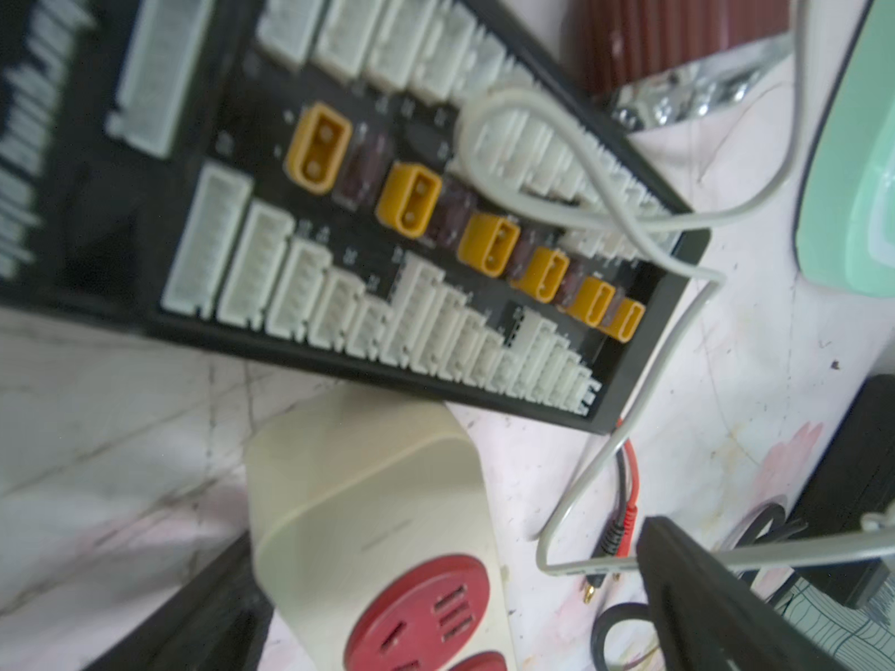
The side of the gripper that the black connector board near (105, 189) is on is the left.
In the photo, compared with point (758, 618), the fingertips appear higher.
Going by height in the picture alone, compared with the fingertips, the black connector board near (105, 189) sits higher.
